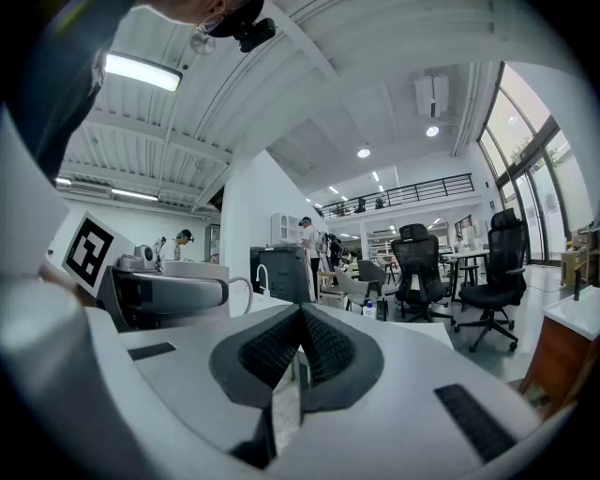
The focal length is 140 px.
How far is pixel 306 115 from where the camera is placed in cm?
120.2

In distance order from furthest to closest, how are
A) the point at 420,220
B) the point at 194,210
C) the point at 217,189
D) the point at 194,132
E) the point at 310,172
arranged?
1. the point at 310,172
2. the point at 420,220
3. the point at 194,210
4. the point at 217,189
5. the point at 194,132

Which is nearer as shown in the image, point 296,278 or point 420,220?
point 296,278

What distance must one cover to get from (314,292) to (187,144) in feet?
9.228

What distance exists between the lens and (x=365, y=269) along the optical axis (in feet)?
5.220

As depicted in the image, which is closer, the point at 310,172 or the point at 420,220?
the point at 420,220

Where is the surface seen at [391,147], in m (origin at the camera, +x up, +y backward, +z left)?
(3.758, -4.739, -3.765)

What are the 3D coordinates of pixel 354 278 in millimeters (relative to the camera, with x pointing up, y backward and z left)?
(-515, -1683, -677)

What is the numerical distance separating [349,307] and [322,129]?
590.4 cm

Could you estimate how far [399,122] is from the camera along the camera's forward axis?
3.575m

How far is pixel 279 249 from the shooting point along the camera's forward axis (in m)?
1.647

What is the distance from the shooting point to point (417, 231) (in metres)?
1.112

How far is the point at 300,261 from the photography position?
1.730 m

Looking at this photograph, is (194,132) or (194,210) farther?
(194,210)

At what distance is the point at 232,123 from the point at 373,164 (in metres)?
5.976

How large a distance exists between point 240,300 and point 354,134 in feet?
20.978

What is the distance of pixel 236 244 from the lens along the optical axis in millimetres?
1639

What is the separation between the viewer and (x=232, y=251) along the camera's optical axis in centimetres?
159.2

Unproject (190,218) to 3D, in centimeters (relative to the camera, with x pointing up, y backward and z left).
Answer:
(62.5, -397.4, 361.4)

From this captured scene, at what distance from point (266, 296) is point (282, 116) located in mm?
1872

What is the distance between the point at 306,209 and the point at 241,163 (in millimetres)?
2998

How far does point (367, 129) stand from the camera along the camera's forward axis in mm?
4291

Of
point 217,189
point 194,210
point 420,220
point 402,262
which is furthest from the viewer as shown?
point 420,220
